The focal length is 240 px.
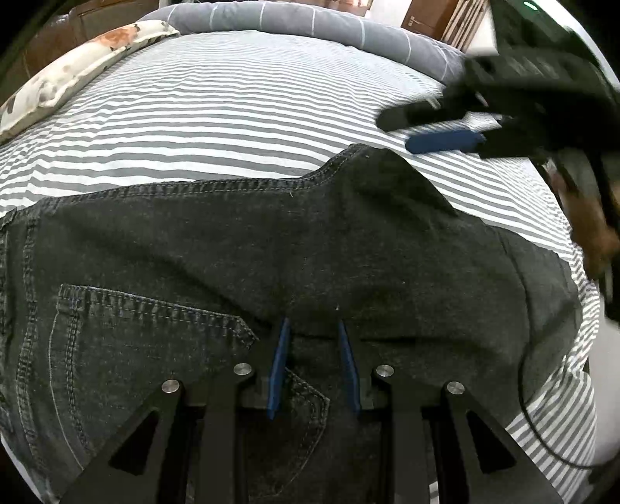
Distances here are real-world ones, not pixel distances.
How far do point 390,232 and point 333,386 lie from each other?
0.341 ft

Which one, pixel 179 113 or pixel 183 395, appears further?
pixel 179 113

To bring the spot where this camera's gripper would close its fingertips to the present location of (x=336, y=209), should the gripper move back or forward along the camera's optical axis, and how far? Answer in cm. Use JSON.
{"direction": "forward", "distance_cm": 2.2}

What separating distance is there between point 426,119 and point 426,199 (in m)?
0.078

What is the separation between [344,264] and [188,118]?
19.8cm

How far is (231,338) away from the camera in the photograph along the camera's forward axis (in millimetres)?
105

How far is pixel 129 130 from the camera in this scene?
0.510 feet

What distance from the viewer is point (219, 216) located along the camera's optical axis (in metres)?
0.131

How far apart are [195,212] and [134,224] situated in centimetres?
4.1

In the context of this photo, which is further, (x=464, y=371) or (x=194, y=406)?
(x=464, y=371)

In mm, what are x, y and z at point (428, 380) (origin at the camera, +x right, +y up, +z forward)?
(67, -68, 113)

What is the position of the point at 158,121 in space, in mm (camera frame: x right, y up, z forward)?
(-150, 138, 168)

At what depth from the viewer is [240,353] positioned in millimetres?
103

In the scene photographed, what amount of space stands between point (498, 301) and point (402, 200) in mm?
119

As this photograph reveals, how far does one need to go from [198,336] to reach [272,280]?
0.048 m

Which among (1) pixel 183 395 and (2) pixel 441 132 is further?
(2) pixel 441 132

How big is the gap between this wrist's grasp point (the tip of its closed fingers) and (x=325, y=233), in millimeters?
54

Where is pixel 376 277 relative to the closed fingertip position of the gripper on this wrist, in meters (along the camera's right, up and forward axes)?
(0.039, 0.026, 0.006)

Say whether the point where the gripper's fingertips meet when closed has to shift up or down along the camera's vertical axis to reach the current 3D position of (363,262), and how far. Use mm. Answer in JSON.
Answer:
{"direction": "up", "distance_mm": 34}

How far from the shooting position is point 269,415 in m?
0.063

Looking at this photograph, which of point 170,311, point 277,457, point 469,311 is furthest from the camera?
point 469,311

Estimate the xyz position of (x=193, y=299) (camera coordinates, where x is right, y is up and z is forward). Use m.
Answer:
(-0.059, -0.019, 0.108)

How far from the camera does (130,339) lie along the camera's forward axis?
8.8cm

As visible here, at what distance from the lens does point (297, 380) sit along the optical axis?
10.3cm

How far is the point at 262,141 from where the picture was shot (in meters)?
0.177

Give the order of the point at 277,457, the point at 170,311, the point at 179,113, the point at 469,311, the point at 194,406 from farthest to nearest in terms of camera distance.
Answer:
the point at 179,113, the point at 469,311, the point at 170,311, the point at 277,457, the point at 194,406

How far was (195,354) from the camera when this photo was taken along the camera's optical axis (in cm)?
9.6
